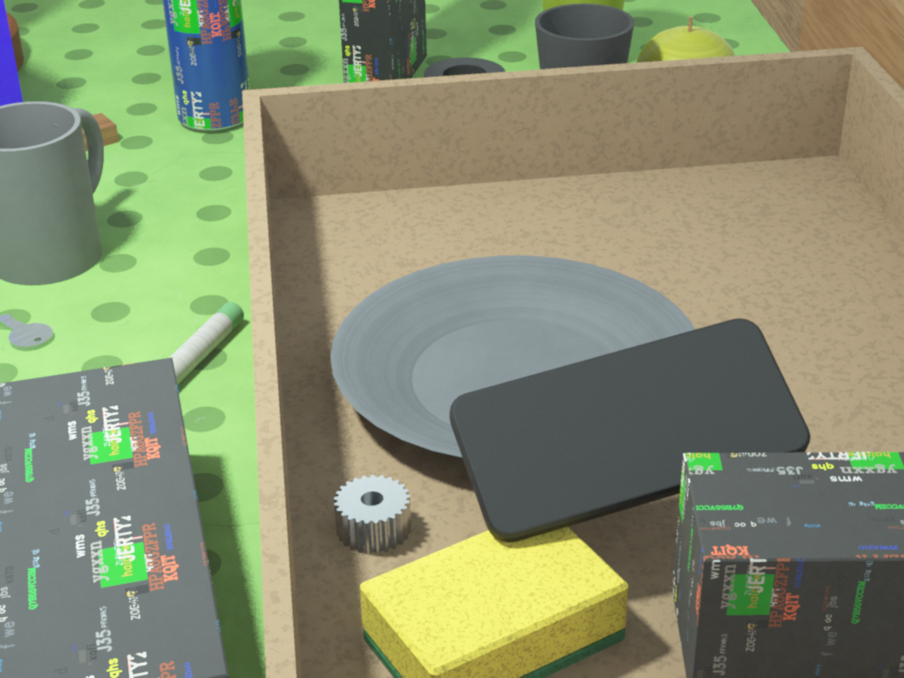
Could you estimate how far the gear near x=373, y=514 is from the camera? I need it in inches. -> about 26.5 in
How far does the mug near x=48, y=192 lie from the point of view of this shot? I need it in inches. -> about 33.8 in
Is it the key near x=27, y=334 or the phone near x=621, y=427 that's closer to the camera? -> the phone
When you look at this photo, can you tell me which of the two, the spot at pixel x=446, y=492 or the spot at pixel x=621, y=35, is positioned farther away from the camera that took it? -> the spot at pixel x=621, y=35
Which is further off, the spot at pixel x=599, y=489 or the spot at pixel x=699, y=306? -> the spot at pixel x=699, y=306
